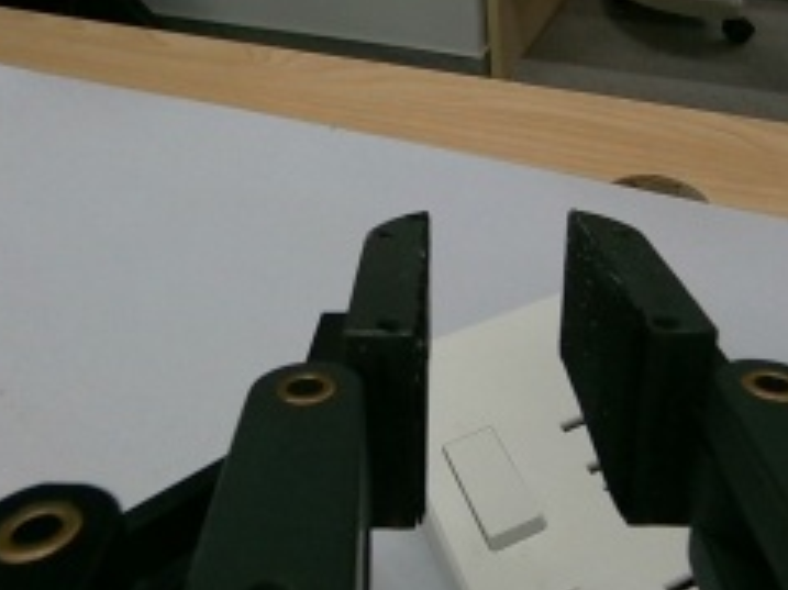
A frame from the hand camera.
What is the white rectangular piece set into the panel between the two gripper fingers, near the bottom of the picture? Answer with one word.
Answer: Switch
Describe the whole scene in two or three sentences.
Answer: Two black gripper fingers with brass-coloured rings at their joints reach in from the bottom of the view, over an off-white panel with a rocker switch and dark slots. The panel lies on a pale grey-white surface bordered by light wood along the far side. Beyond the edge are a grey floor, part of some furniture and a dark caster wheel.
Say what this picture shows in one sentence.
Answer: A black two-fingered gripper is held open above a white switch and socket panel on a pale table surface.
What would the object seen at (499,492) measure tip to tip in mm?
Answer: 29
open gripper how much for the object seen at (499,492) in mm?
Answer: 14
